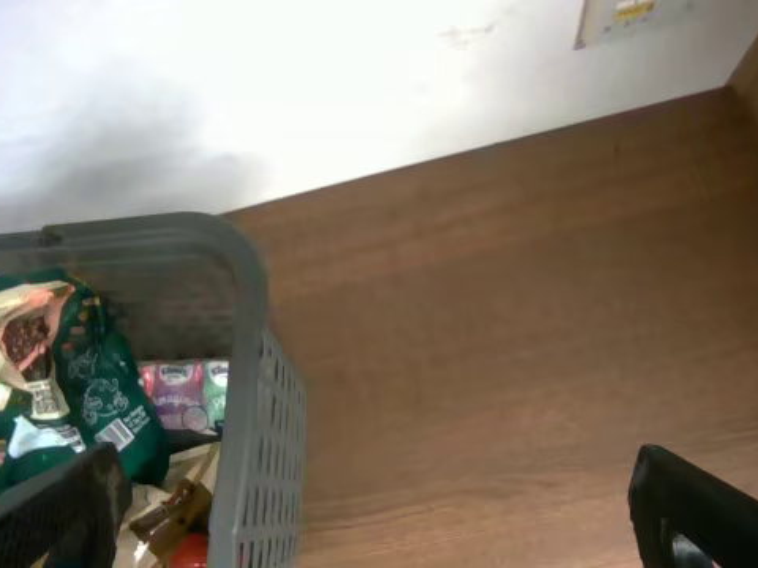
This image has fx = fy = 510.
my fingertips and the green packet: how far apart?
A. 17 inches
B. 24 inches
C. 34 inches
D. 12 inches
A. 17 inches
